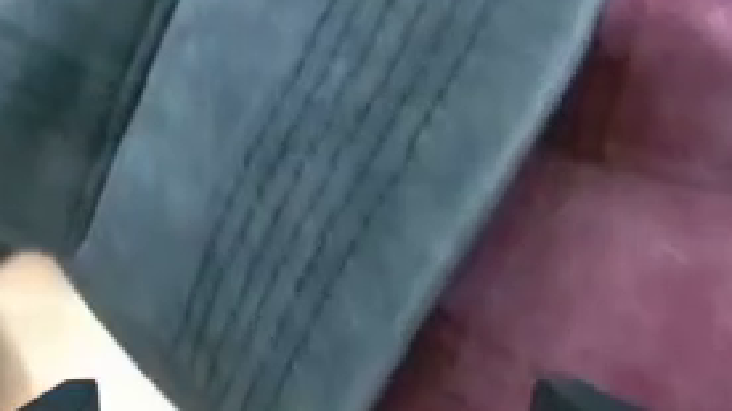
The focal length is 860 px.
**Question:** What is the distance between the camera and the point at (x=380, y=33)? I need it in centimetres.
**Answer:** about 13.9 cm

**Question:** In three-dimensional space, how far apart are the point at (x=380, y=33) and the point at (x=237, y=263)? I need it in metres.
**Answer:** about 0.046 m

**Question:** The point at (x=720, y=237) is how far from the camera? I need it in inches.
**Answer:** about 5.4 in

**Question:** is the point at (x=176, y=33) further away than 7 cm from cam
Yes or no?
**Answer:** yes

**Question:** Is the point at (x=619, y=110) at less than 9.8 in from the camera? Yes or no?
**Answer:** yes

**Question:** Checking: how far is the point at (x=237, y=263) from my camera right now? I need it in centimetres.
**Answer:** about 14.9 cm

